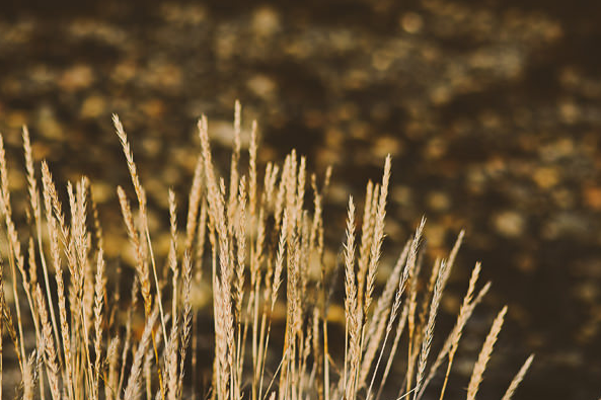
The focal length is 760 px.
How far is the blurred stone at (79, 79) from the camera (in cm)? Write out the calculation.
Edge pixels: (62, 77), (93, 77)
Physical span ≈ 18.6 cm
Span in pixels = 93 - 62 = 31 px
Distance from the camera = focal length * physical span / span in pixels = 760 * 18.6 / 31 = 456.0 cm
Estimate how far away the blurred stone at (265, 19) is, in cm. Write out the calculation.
Edge pixels: (265, 6), (265, 36)
Physical span ≈ 23.3 cm
Span in pixels = 36 - 6 = 30 px
Distance from the camera = focal length * physical span / span in pixels = 760 * 23.3 / 30 = 590.3 cm
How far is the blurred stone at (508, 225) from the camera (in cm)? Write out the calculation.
Edge pixels: (492, 224), (525, 224)
Physical span ≈ 14.5 cm
Span in pixels = 525 - 492 = 33 px
Distance from the camera = focal length * physical span / span in pixels = 760 * 14.5 / 33 = 333.9 cm
